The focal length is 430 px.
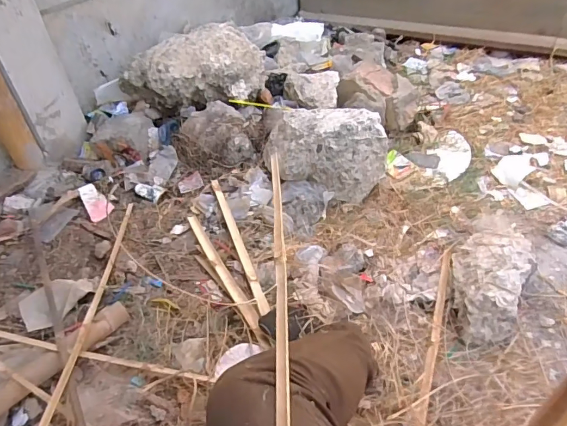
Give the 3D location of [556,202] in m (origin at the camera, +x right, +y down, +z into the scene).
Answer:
(0.750, -0.029, 1.181)

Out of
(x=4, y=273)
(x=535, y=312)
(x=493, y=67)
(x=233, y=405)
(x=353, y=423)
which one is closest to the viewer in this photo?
(x=233, y=405)

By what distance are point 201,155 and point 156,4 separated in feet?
2.11

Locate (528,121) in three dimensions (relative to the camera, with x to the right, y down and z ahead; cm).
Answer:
(81.8, -30.6, 143.7)

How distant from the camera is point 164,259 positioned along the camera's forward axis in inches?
42.76

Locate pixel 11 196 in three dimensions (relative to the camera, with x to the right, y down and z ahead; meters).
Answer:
(-0.801, -0.047, 1.267)

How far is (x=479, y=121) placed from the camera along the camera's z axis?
56.99 inches

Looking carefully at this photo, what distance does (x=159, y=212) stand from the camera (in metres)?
1.23

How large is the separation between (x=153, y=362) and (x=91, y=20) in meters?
1.14

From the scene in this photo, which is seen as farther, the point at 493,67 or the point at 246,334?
the point at 493,67

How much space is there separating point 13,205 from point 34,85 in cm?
35.9

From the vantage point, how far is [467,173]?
1278mm

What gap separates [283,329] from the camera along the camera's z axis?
0.49 m

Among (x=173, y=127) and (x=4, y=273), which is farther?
(x=173, y=127)

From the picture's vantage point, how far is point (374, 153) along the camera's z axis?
1.14 m

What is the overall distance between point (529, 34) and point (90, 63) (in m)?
1.60

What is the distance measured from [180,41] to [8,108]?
551 mm

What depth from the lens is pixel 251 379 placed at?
44.9 centimetres

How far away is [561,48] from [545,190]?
71.5 centimetres

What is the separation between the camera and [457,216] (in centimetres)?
117.3

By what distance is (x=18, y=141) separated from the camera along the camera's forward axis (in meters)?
1.31

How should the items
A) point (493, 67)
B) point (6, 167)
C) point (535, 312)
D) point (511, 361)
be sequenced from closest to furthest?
point (511, 361) < point (535, 312) < point (6, 167) < point (493, 67)

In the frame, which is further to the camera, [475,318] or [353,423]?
[475,318]
